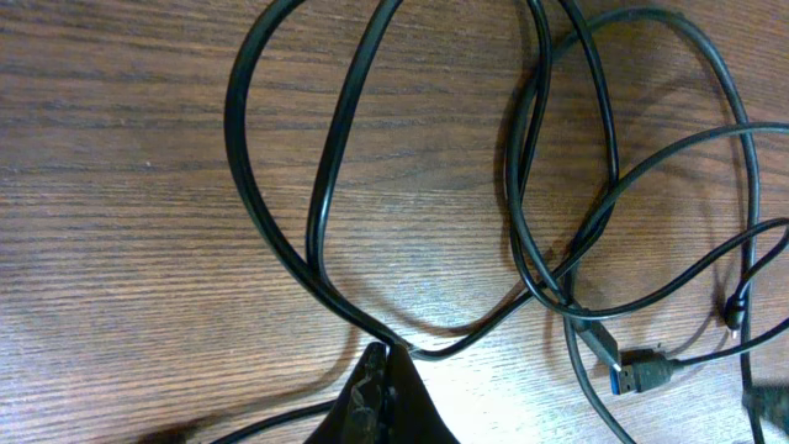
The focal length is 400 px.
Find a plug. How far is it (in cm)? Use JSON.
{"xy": [645, 374], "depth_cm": 19.1}
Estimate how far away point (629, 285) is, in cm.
18.2
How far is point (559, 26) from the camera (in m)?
0.135
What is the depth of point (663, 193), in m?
0.176
